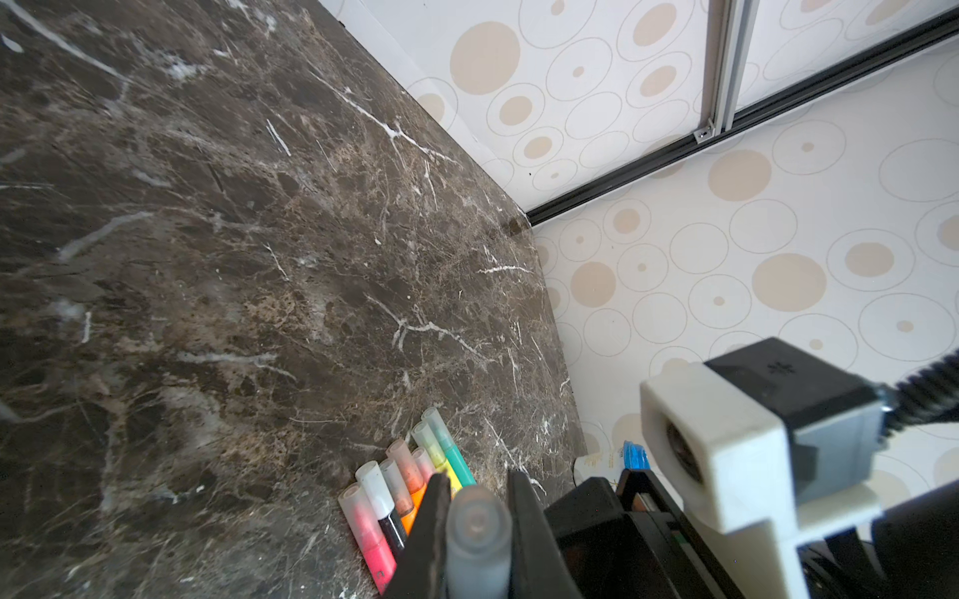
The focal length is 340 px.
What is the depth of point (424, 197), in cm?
41.1
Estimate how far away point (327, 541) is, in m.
0.196
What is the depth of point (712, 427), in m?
0.084
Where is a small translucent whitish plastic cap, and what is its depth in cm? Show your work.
Pixel: (367, 475)
Endpoints: (363, 464), (388, 514)
Apparent size = sqrt((388 - 363)^2 + (514 - 464)^2) = 56 px
True size: about 3.5 cm
Depth = focal length * true size / apparent size = 340 * 3.5 / 56 = 21.2 cm
